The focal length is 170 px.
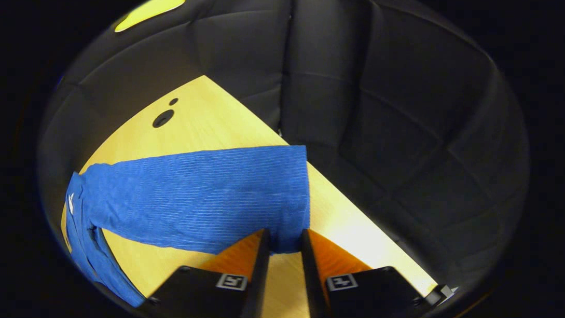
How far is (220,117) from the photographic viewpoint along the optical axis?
0.807 ft

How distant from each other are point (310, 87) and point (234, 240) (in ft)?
1.721

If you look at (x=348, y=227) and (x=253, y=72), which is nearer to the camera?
(x=348, y=227)

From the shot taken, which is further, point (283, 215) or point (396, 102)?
point (396, 102)

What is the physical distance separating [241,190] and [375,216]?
609mm

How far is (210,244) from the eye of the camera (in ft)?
0.431

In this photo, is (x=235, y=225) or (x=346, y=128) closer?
(x=235, y=225)

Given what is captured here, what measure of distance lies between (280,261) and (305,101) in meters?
0.544

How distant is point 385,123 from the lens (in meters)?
0.392

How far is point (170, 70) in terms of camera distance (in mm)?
298

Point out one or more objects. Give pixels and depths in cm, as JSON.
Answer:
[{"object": "table", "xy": [208, 116], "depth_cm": 24.9}]

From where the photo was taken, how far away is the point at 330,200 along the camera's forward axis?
0.167m

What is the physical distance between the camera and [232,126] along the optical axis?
23.3 centimetres

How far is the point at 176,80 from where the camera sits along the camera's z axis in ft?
1.093

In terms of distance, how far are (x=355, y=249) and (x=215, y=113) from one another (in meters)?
0.293

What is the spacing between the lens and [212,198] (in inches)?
6.42

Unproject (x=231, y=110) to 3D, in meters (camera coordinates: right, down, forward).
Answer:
(-0.086, -0.094, 0.258)

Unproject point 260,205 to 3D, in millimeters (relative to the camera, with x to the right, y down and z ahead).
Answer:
(-22, 52, 157)
